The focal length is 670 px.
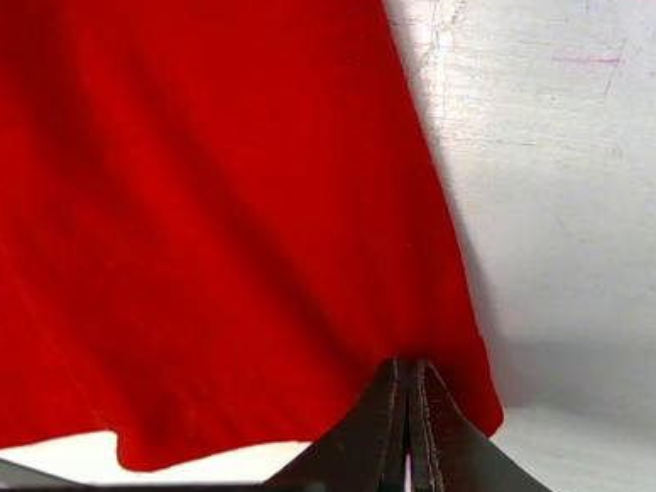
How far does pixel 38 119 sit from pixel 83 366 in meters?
0.068

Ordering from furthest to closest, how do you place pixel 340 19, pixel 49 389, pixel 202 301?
1. pixel 49 389
2. pixel 202 301
3. pixel 340 19

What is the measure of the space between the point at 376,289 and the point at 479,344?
0.025 meters

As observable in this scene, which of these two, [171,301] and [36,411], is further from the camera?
[36,411]

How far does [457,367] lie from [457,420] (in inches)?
1.63

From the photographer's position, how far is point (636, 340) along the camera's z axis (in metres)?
0.129

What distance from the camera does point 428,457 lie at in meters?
0.089

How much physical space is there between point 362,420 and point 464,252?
0.157ft

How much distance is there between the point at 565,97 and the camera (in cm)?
11.5

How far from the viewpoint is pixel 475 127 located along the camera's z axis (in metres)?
0.125

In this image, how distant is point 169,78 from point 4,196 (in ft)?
0.206

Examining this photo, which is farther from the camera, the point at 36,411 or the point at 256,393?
the point at 36,411

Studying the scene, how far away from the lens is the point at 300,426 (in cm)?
17.3

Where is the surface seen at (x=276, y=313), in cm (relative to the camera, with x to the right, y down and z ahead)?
(-1.2, 1.6, 15.8)

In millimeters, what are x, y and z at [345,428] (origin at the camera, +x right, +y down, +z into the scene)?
(3, 28, 102)

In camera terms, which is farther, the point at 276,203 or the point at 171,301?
the point at 171,301

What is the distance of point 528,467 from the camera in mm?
156

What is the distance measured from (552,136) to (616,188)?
0.050 ft

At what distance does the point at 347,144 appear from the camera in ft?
0.443

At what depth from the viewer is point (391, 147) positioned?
13.2 centimetres

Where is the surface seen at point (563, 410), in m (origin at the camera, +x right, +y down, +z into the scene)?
(0.053, 0.037, 0.144)

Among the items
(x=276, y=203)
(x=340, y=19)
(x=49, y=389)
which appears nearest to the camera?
(x=340, y=19)

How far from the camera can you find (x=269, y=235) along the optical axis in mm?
152
